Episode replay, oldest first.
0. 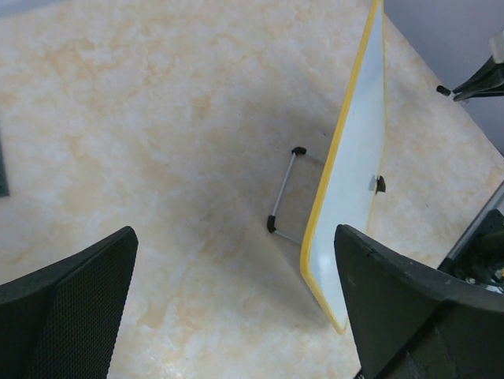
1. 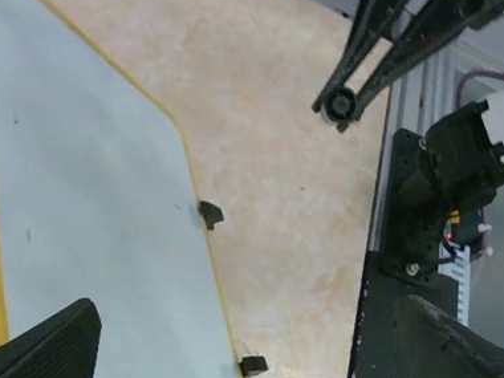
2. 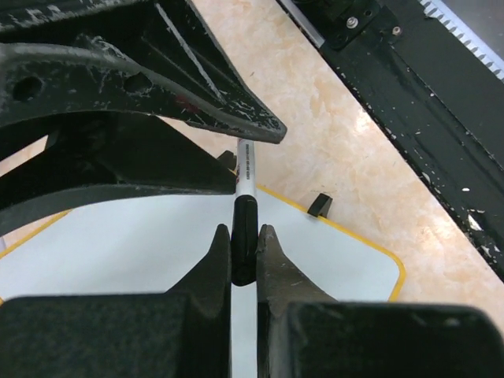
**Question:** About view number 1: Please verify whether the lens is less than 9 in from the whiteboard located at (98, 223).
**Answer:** Nope.

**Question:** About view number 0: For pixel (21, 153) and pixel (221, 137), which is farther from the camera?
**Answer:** Pixel (221, 137).

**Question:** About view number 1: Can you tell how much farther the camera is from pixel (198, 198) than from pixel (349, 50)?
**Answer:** 11.0 in.

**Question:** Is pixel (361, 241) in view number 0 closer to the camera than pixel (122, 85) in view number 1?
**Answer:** Yep.

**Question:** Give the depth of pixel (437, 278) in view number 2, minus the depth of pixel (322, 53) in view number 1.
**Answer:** -14.3 in.

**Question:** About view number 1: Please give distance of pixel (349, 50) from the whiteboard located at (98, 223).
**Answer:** 6.9 in.

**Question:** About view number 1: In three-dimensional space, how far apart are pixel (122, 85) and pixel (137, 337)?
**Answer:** 8.1 in.

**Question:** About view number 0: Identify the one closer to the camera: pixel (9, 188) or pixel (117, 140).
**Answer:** Pixel (9, 188).

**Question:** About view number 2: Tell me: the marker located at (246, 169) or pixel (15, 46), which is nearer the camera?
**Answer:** Pixel (15, 46).

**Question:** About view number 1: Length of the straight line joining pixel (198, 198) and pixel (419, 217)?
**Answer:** 10.1 in.

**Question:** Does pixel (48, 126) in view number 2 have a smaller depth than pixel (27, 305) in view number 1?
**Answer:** Yep.

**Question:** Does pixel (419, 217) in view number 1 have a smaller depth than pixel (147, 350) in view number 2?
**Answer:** Nope.

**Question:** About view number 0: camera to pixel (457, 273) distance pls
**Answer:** 23.9 in.

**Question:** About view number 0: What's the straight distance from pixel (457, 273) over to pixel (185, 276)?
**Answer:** 18.8 in.

